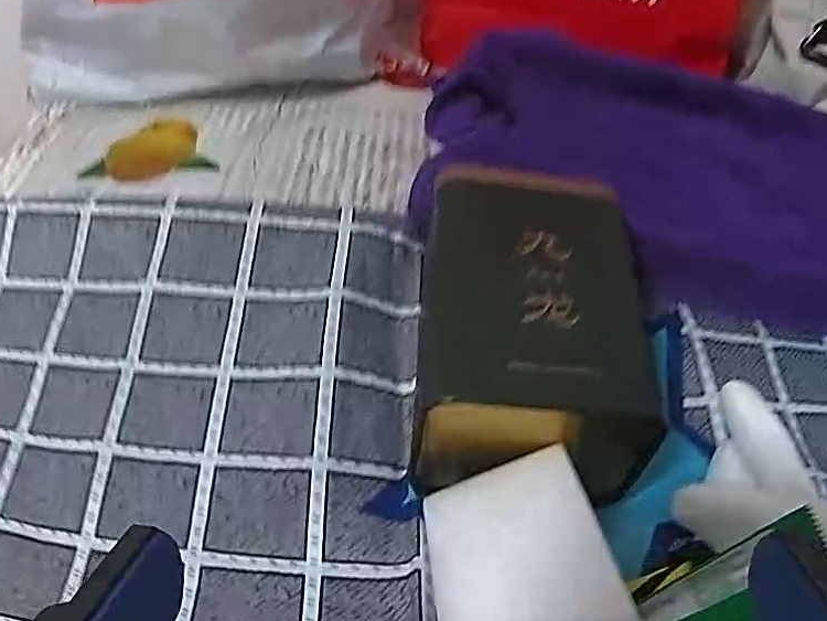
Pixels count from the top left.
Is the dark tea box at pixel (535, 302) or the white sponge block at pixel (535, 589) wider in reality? The dark tea box.
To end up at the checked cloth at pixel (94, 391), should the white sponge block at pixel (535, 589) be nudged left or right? Left.
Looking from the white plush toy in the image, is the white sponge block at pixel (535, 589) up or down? Down.
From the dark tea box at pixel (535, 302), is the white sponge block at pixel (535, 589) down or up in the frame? Down.
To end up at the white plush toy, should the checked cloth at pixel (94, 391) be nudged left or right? Right.
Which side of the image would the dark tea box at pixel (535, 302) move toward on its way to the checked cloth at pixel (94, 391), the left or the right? Left.
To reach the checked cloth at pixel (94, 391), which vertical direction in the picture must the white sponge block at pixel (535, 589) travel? Up.
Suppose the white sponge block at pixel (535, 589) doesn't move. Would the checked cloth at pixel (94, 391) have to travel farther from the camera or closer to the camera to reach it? Closer.
